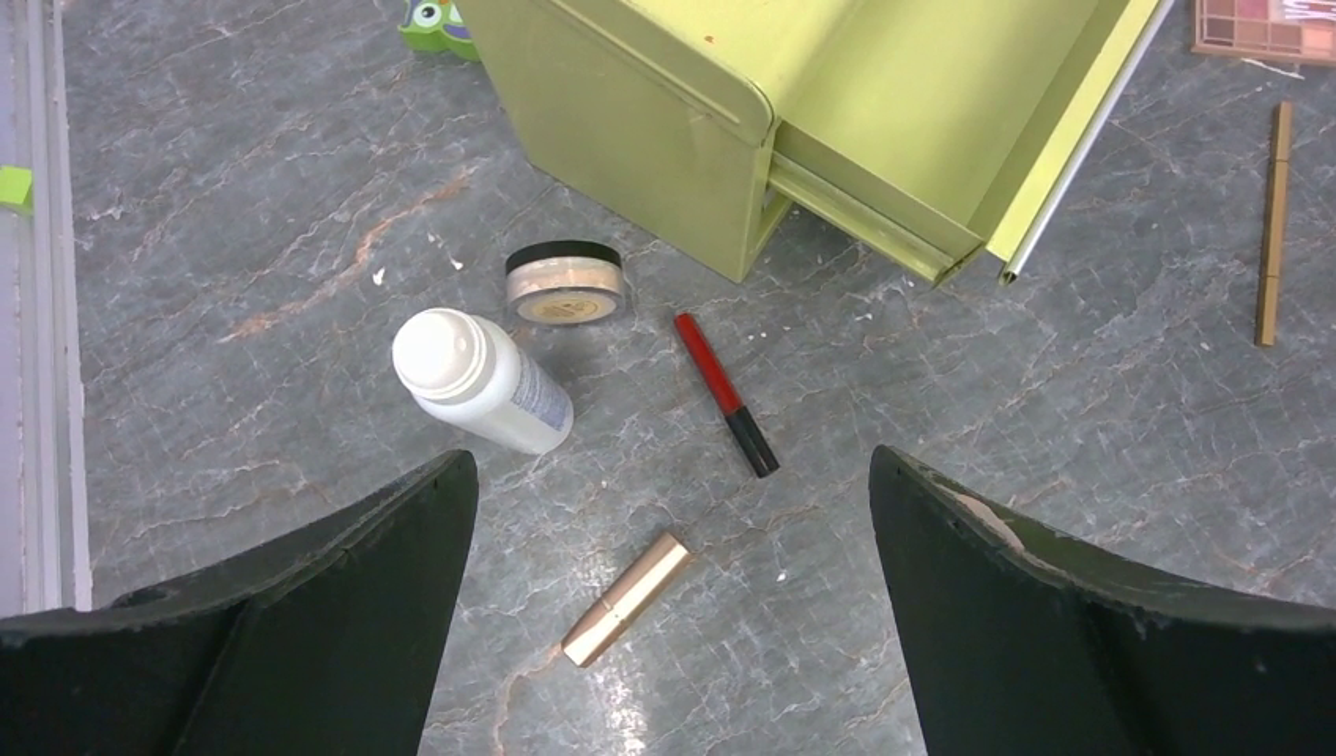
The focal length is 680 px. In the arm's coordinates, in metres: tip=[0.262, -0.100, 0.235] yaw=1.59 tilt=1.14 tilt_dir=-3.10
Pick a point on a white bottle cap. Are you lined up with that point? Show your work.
White bottle cap: at (438, 353)
Spot straight below the gripper: (695, 520)
Offset right in the picture ≈ -0.084 m
Offset up in the picture ≈ 0.050 m
Picture right, in the arm's axes = (cos(yaw), sin(yaw)) = (cos(1.59), sin(1.59)) = (-0.019, 1.000)
Picture up, in the arm's axes = (-sin(yaw), cos(yaw)) = (-1.000, -0.019)
Move = offset right · picture right + offset up · picture up = -0.084 · (-0.019, 1.000) + 0.050 · (-1.000, -0.019) = (-0.048, -0.085) m
Goal = tip + move = (0.262, -0.100) + (-0.048, -0.085) = (0.214, -0.185) m
Length of the move = √((-0.048)² + (-0.085)²) = 0.098 m
Lined up (within 0.02 m)? 0.098 ≥ 0.02, so no
